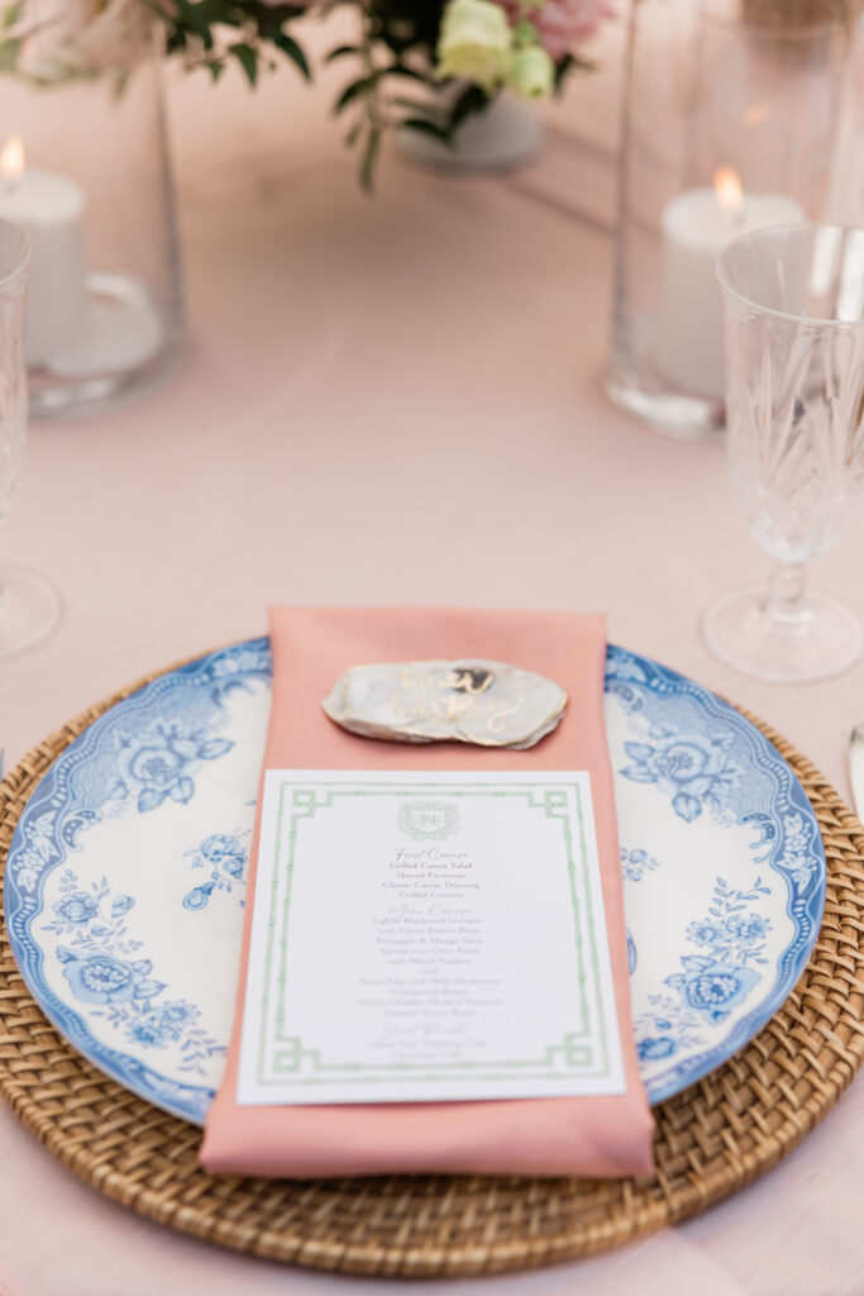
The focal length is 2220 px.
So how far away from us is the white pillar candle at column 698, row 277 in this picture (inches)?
44.7 inches.
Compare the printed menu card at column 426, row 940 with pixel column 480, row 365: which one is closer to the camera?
The printed menu card at column 426, row 940.
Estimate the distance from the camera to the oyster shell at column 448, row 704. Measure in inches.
33.6 inches.
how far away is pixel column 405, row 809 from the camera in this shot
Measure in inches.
32.0 inches.
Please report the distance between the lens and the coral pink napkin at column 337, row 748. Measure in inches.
33.1 inches.
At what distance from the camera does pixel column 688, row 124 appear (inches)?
45.4 inches.
